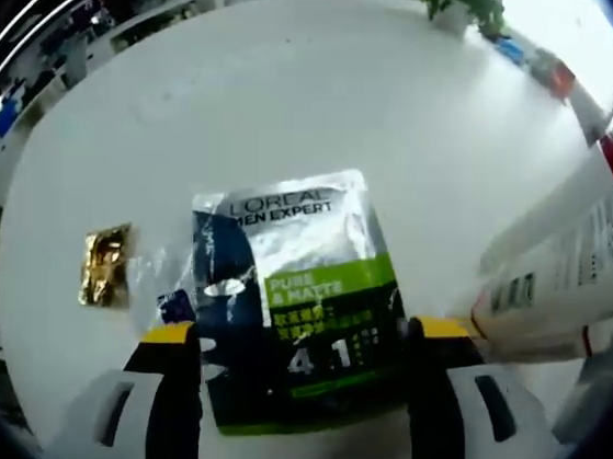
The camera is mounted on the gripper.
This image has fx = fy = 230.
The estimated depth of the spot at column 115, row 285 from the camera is 125 mm.
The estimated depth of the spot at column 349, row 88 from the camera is 210 mm.
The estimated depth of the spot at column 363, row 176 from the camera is 161 mm.
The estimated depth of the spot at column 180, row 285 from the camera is 129 mm.
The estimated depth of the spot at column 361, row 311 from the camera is 123 mm.
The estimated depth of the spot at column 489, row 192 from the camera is 159 mm.
